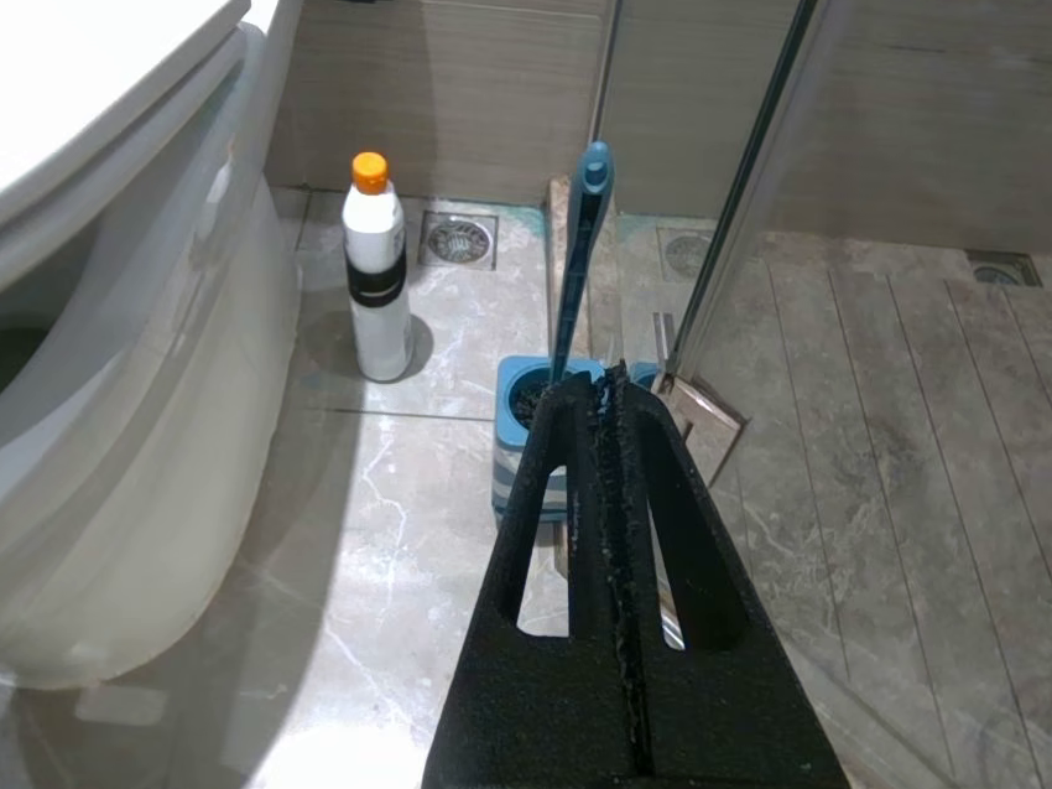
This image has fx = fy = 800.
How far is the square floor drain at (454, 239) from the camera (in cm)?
101.9
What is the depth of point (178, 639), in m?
0.723
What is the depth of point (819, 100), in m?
0.337
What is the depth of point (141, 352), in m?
0.426
